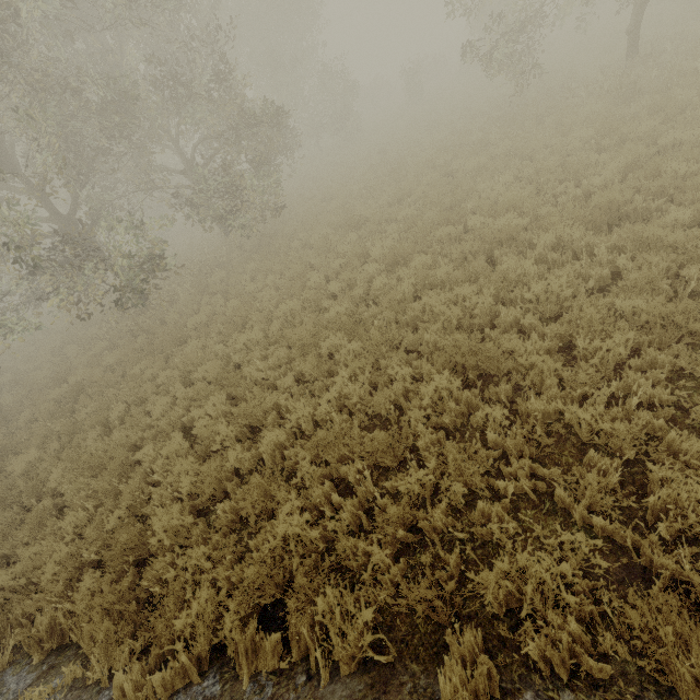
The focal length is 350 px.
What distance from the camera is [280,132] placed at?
17406mm

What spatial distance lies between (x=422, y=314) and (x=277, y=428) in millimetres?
3532

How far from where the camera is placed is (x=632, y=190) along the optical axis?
21.1 feet

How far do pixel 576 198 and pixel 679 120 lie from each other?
3.01 metres

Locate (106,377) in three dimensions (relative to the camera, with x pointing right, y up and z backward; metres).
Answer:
(-7.34, -0.84, -10.55)

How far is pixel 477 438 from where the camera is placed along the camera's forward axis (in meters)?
4.61

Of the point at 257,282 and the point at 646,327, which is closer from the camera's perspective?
the point at 646,327

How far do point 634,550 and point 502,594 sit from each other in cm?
128

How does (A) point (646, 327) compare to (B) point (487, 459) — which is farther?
(A) point (646, 327)

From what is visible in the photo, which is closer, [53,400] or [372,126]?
[53,400]

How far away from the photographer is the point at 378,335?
251 inches

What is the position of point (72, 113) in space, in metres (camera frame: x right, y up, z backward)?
(-9.35, 7.99, -11.80)

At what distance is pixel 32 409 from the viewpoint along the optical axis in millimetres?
11211

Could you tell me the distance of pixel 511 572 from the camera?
10.3 feet

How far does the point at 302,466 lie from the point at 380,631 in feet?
8.38

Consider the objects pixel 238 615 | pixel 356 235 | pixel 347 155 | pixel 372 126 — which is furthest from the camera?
pixel 372 126

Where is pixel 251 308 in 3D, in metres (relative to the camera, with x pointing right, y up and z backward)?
(-2.85, 1.18, -10.08)

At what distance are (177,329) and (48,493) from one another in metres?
5.62

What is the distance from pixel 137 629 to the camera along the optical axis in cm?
452

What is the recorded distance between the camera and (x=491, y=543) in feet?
12.2

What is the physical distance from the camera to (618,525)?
3178 millimetres

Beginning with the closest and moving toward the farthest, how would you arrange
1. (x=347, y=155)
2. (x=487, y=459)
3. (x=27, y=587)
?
(x=487, y=459)
(x=27, y=587)
(x=347, y=155)
